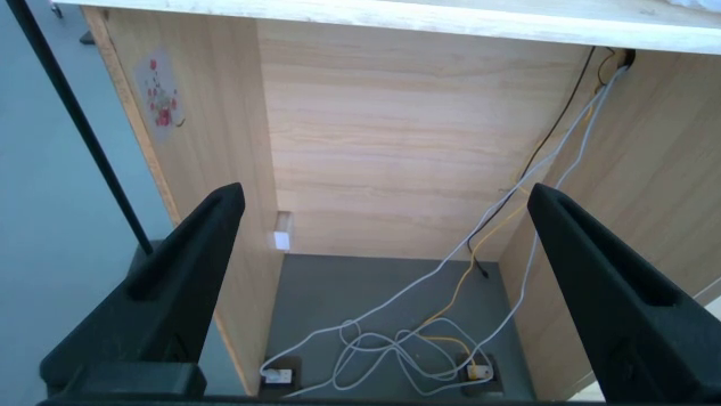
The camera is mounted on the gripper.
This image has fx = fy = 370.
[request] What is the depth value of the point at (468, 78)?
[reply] about 866 mm
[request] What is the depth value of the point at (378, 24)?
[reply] about 293 mm
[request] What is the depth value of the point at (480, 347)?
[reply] about 1104 mm
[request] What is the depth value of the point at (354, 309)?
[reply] about 1144 mm
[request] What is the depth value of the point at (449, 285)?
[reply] about 1223 mm
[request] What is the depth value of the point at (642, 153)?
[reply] about 749 mm
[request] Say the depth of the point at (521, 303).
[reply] about 1148 mm
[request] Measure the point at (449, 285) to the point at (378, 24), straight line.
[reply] about 1046 mm
